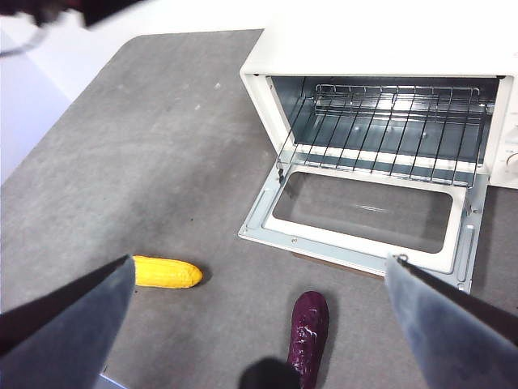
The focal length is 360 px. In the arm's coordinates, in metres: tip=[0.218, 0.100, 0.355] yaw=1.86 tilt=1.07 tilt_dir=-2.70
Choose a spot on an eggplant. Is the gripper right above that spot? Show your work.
Eggplant: pixel (307, 328)
Spot straight below the gripper: below the image
Offset right in the image ≈ -0.030 m
Offset up in the image ≈ 0.078 m
Image right, in the arm's axes = (cos(yaw), sin(yaw)) = (cos(1.86), sin(1.86)) = (-0.285, 0.958)
Image up, in the arm's axes = (-sin(yaw), cos(yaw)) = (-0.958, -0.285)
Move = offset right * image right + offset up * image up = -0.030 * (-0.285, 0.958) + 0.078 * (-0.958, -0.285) = (-0.066, -0.051) m
New position = tip + move = (0.218, 0.100) + (-0.066, -0.051) = (0.152, 0.049) m
Length of the move = sqrt((-0.066)^2 + (-0.051)^2) = 0.083 m
Lined up (within 0.02 m)? 0.083 >= 0.02, so no
